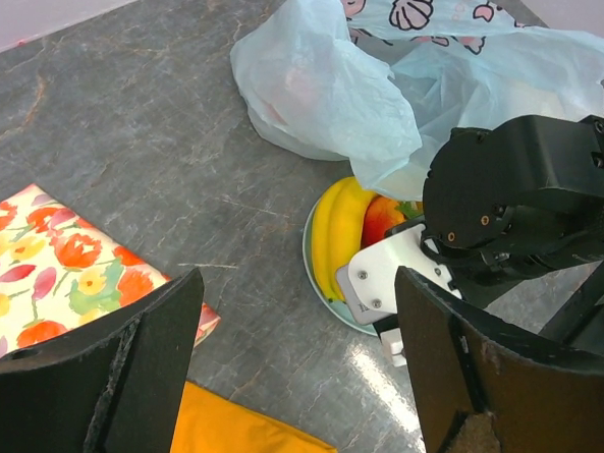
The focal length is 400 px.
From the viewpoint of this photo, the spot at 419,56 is 59 centimeters away.
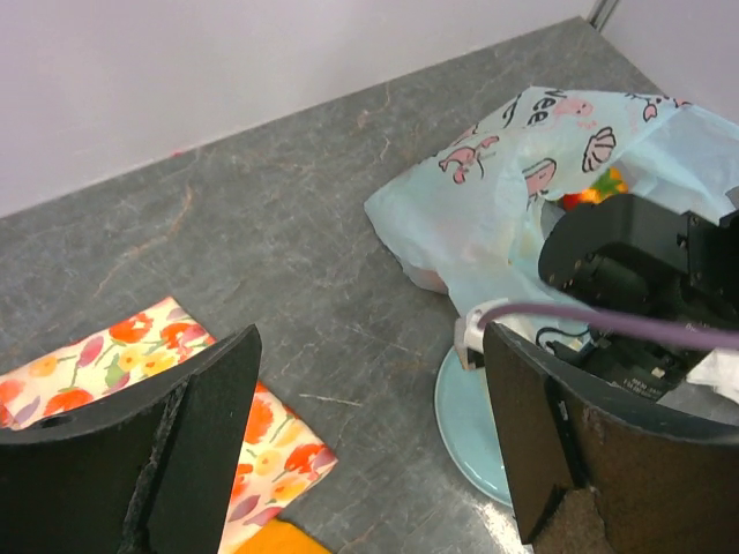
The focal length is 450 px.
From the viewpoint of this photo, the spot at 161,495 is 8 centimeters away.
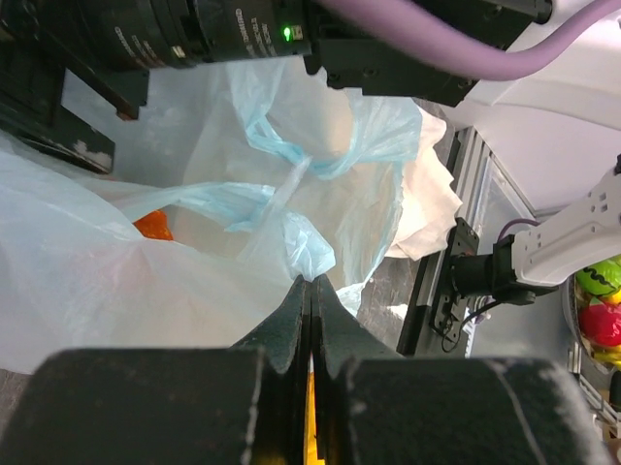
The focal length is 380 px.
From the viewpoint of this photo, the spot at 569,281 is 82 centimeters away.
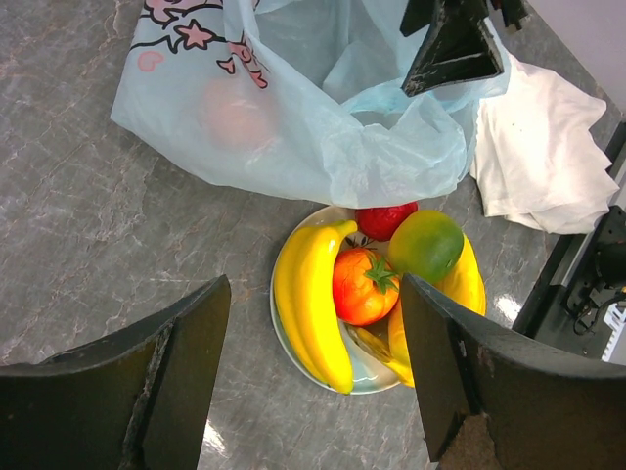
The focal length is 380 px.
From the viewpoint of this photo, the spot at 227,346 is 38 centimeters away.
